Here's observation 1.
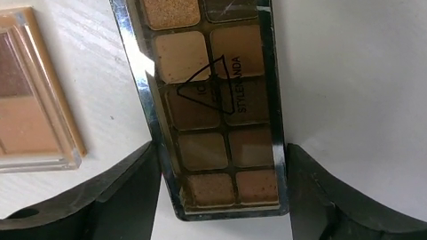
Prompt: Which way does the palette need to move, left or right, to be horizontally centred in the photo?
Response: right

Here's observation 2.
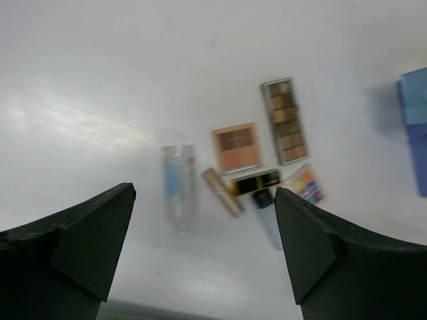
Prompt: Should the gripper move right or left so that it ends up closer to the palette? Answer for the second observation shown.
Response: right

